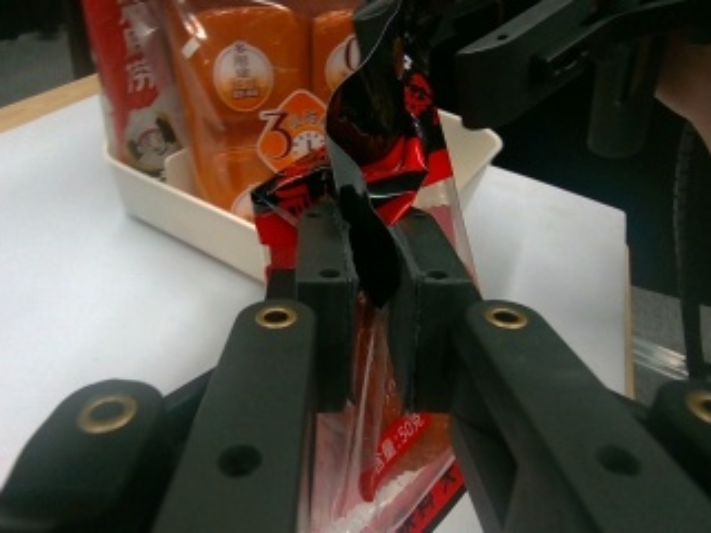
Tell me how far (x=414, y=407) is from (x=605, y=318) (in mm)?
298

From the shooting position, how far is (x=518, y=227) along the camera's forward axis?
0.406 meters

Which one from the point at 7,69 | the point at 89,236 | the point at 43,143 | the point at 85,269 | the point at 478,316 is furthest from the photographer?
the point at 7,69

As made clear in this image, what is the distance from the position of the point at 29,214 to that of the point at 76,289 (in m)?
0.089

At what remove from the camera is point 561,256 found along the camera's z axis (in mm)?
385

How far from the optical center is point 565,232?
1.349 feet

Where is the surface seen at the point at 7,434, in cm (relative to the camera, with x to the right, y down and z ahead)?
(-16.0, 7.7, 21.2)

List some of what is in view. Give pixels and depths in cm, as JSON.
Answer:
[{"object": "packet", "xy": [238, 78], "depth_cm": 26.6}]

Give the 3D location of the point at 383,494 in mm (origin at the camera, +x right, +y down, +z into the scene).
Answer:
(6, 53, 113)

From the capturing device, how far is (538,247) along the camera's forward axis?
1.277 ft

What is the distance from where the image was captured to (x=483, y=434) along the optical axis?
2.97 inches

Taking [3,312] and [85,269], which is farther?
[85,269]

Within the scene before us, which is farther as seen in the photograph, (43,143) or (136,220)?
(43,143)

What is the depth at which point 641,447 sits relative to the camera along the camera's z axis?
0.178 feet

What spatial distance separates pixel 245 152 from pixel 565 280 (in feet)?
0.808

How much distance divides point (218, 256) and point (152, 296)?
4.8 cm

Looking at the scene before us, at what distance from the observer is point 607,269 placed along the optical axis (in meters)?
0.382

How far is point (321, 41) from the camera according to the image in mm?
276
